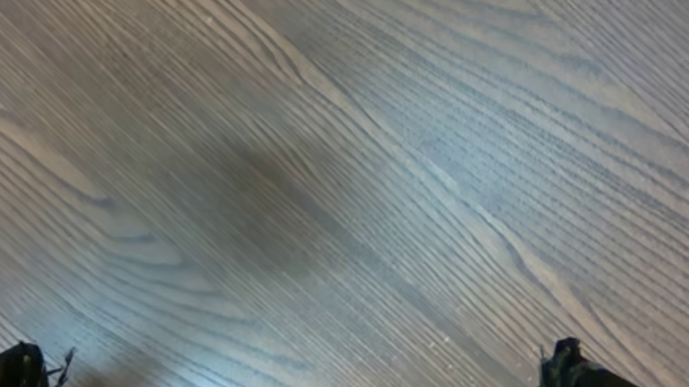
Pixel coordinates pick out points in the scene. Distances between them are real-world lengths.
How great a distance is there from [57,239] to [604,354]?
39.3 centimetres

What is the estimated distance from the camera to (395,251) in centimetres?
35.9

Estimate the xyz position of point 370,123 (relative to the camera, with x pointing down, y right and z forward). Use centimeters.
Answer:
(-4.7, 1.7, 35.1)

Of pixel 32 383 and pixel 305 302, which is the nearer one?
pixel 32 383

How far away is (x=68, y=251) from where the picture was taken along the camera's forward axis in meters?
0.349

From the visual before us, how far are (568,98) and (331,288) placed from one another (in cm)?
20.5

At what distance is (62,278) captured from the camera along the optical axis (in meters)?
0.350

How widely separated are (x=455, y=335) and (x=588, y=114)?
0.575ft

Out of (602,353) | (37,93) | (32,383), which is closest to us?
(32,383)

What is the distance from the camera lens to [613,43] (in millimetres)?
354

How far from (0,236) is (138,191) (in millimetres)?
106

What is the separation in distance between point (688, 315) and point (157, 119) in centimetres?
39.1

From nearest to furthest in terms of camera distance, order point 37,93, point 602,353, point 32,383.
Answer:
point 32,383
point 37,93
point 602,353

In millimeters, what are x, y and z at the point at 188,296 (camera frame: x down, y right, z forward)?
(73, -110, 355)

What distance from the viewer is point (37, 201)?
0.345 metres

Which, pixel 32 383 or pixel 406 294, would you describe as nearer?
pixel 32 383

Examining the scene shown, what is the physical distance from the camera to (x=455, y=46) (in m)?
0.350

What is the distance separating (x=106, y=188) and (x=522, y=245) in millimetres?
291

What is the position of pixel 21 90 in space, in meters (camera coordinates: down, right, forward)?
(-0.072, -0.225, 0.338)

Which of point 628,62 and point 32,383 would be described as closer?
point 32,383

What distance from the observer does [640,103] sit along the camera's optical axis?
359 mm

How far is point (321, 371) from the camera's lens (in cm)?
36.4

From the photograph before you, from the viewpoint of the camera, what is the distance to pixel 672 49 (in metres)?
0.357
